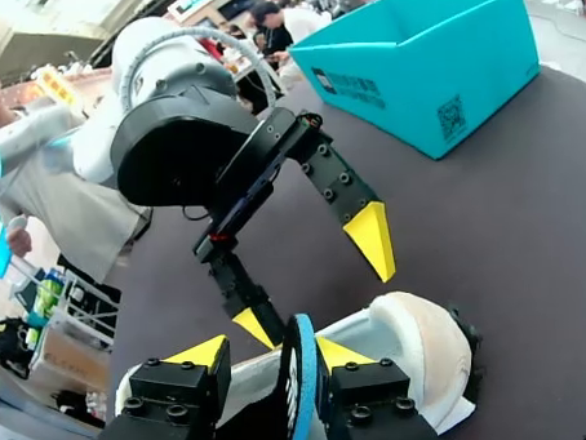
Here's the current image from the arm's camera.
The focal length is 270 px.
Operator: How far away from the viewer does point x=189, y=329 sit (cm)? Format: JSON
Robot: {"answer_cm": 33.7}
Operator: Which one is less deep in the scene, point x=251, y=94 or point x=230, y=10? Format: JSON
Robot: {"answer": "point x=251, y=94"}
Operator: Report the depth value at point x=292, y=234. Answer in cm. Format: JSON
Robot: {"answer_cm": 34.7}
